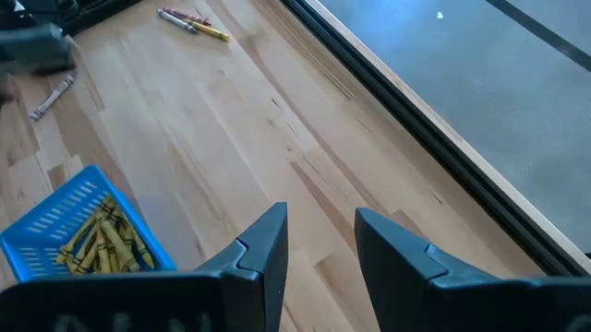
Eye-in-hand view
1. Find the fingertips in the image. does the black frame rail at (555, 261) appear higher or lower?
Lower.
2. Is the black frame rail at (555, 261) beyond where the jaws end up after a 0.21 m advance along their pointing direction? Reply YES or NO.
NO.
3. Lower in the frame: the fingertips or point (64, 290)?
Point (64, 290).
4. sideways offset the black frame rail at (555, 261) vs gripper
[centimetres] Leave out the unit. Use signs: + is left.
-23.4
